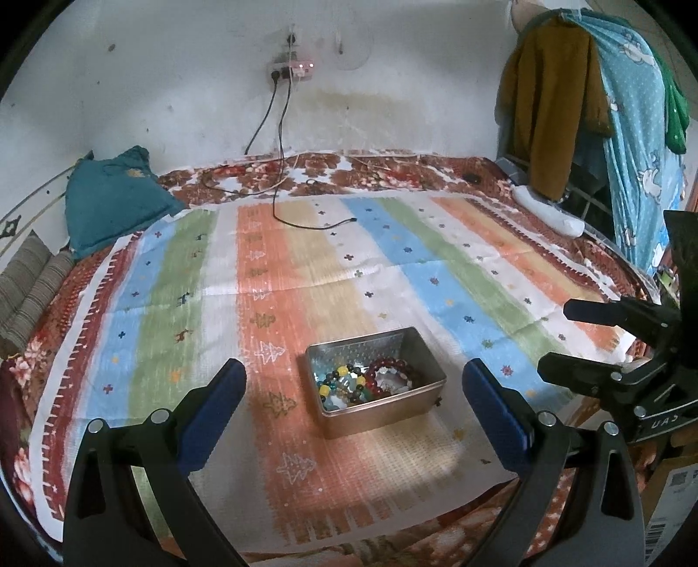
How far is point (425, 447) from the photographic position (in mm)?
259

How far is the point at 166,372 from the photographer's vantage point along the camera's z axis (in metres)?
0.301

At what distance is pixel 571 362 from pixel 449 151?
1411 millimetres

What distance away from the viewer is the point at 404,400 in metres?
0.263

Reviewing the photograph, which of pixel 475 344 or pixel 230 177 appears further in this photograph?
pixel 230 177

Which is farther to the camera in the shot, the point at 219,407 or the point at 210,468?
the point at 210,468

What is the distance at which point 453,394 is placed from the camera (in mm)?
324

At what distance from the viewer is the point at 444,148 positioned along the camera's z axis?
120.5 cm

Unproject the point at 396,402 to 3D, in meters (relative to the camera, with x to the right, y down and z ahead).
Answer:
(0.045, 0.120, 0.259)

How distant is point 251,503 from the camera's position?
18.9 centimetres

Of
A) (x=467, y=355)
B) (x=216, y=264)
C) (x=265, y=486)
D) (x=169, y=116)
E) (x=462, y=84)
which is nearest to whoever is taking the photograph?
(x=265, y=486)

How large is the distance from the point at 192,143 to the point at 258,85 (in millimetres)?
362

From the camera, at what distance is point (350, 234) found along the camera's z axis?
64.7 cm

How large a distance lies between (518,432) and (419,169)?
1.189 m

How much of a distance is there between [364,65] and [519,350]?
117.5 cm

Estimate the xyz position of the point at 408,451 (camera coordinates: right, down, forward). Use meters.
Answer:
(0.061, 0.184, 0.257)

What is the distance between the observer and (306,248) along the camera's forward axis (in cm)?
58.1

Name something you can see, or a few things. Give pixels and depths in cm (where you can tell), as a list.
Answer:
- dark red bead bracelet (393,364)
- cardboard box (668,502)
- wall power strip (297,70): 75.8 cm
- multicoloured bead bracelet (345,382)
- teal pillow (109,201)
- rectangular metal tin (425,404): 28.6 cm
